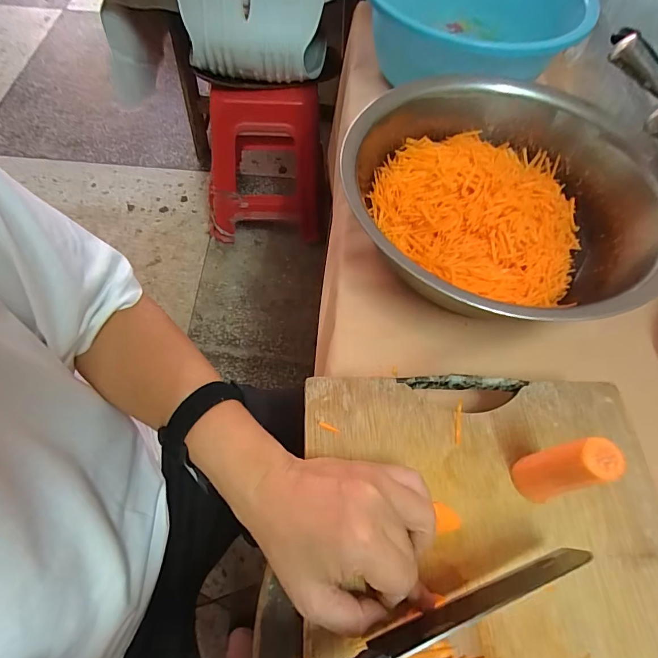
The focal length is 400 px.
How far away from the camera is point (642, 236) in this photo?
46.6 centimetres

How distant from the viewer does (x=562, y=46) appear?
1.960 feet

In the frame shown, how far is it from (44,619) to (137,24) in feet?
4.846

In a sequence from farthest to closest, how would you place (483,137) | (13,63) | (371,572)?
(13,63)
(483,137)
(371,572)

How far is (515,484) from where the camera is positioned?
352 millimetres

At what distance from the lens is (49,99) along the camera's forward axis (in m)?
1.626

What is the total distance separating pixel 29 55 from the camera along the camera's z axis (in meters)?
1.734

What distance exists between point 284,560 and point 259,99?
1084mm

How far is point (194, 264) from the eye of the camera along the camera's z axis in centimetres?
133.1

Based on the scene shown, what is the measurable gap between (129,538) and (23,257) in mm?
272

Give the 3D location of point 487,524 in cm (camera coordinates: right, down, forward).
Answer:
(12.6, 15.8, 33.5)

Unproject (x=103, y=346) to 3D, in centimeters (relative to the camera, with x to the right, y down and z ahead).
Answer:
(-19.8, 1.5, 34.0)

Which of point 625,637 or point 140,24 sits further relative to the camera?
point 140,24

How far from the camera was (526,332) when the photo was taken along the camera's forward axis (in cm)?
49.4

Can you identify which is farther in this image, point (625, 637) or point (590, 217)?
point (590, 217)

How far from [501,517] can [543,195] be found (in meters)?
0.416

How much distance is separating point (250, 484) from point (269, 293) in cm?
106.6

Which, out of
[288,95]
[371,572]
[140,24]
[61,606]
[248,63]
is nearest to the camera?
[371,572]

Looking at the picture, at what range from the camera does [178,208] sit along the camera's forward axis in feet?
4.759

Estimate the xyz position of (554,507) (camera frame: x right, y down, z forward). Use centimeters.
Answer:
(18.6, 14.9, 35.0)

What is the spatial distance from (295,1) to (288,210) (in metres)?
0.505

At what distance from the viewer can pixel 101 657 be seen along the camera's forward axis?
34.1cm

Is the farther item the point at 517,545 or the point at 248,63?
the point at 248,63
